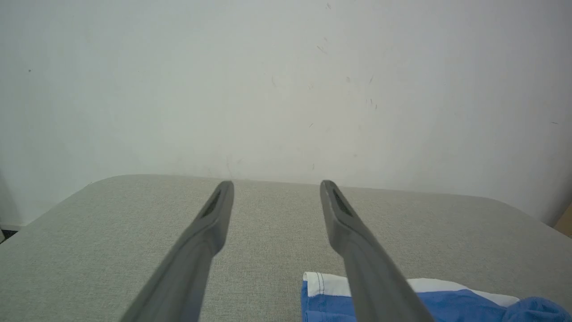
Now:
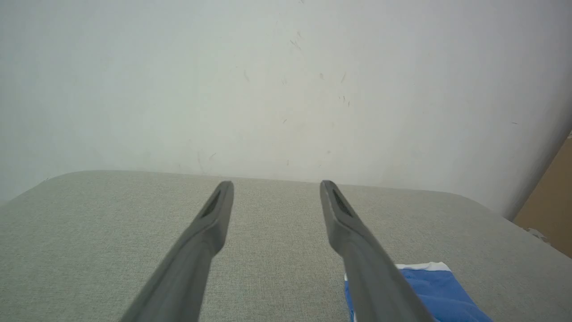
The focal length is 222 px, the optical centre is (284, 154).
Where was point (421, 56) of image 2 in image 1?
[451, 56]
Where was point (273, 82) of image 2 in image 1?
[299, 88]
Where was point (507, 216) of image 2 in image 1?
[548, 223]
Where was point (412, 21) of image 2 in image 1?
[441, 21]
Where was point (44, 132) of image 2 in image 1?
[87, 139]
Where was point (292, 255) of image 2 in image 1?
[326, 259]
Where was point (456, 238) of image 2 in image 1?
[495, 245]
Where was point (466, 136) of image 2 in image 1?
[502, 137]
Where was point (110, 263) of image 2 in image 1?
[156, 262]
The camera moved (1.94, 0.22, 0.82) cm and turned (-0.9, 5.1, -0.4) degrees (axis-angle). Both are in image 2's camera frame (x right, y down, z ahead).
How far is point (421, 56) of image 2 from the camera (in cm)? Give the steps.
In image 1: (451, 56)
Lens distortion: too large to triangulate
Estimated depth ≈ 61.8 cm
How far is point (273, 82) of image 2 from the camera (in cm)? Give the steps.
In image 1: (299, 88)
Lens distortion: small
Without the rotation = (299, 88) rotated by (0.9, -5.1, 0.4) degrees = (280, 84)
Disparity in x = 280 - 273 = 7 px, too small to triangulate
Estimated depth ≈ 59.4 cm
